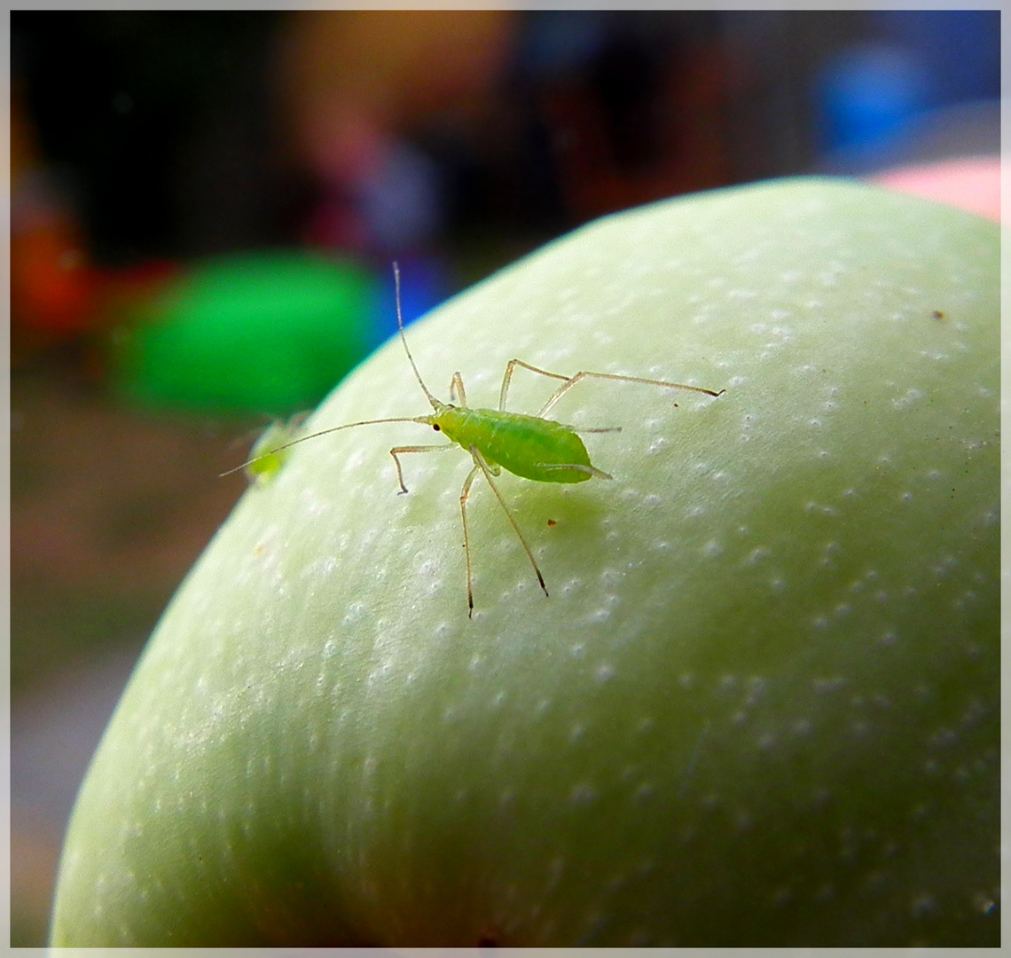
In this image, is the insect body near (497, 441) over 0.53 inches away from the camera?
yep
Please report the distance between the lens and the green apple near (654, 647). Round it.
1 inch
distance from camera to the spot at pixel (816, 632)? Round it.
1 inch
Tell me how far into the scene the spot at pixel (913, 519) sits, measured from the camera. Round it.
1 inch
